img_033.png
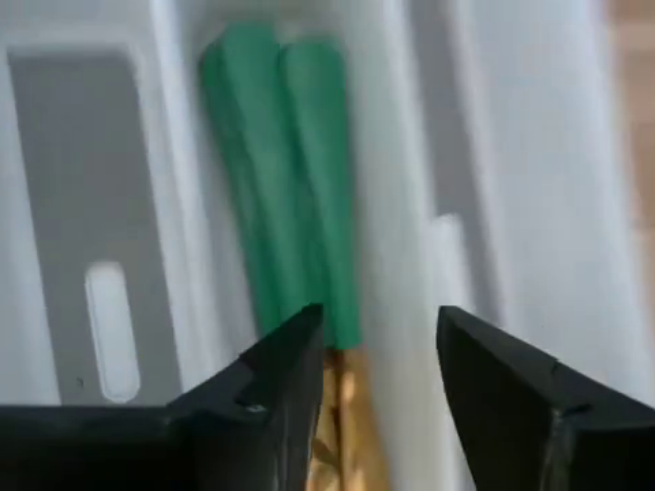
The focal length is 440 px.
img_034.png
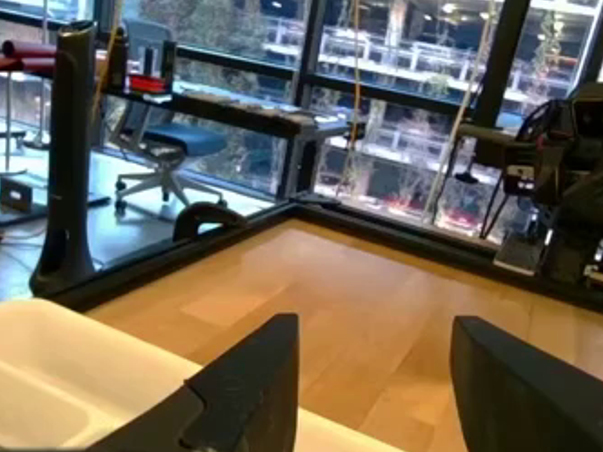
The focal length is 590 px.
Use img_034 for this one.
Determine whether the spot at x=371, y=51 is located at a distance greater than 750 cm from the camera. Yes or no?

No.

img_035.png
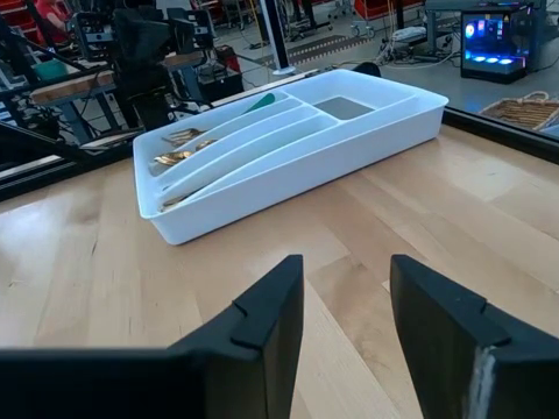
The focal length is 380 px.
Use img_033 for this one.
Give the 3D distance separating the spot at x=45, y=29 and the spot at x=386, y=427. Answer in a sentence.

The segment joining the spot at x=45, y=29 and the spot at x=386, y=427 has a length of 15.7 cm.

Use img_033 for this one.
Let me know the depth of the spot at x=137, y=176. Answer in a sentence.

Looking through the camera, the spot at x=137, y=176 is about 13.4 cm away.

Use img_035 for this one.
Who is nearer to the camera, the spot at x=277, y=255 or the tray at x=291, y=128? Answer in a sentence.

From the camera's viewpoint, the closer of the spot at x=277, y=255 and the tray at x=291, y=128 is the spot at x=277, y=255.

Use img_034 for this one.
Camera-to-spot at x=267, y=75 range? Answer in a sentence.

The spot at x=267, y=75 has a depth from the camera of 362.3 cm.

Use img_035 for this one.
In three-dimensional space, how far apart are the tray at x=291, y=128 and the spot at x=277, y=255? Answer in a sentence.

As the crow flies, the tray at x=291, y=128 to the spot at x=277, y=255 is 22.6 cm.

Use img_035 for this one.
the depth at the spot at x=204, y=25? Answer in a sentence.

The camera sees the spot at x=204, y=25 at a depth of 57.7 cm.

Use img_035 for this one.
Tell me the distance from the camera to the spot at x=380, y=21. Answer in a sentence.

The spot at x=380, y=21 appears at a camera distance of 513.5 cm.

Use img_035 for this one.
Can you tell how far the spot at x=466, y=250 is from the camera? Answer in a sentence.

The camera is separated from the spot at x=466, y=250 by 30.4 cm.

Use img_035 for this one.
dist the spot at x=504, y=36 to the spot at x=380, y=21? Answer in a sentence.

From the spot at x=504, y=36 to the spot at x=380, y=21 it is 271.7 cm.

